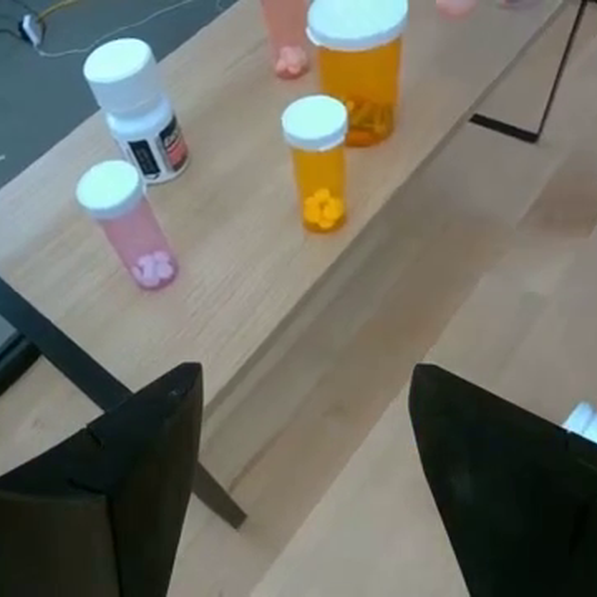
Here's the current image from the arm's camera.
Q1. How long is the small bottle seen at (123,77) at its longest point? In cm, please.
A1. 7.2 centimetres

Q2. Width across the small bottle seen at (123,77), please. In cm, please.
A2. 3.3 centimetres

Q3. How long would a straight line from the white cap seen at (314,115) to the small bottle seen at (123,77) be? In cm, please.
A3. 9.3 centimetres

